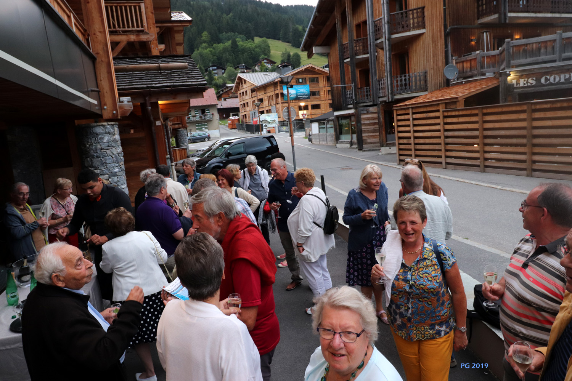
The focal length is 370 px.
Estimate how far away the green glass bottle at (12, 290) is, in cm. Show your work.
Endpoints: (7, 270), (14, 305)
True size ~ 35.1 cm
Apparent size = sqrt((14 - 7)**2 + (305 - 270)**2) = 36 px
Distance from the camera = focal length * true size / apparent size = 370 * 35.1 / 36 = 360.8 cm
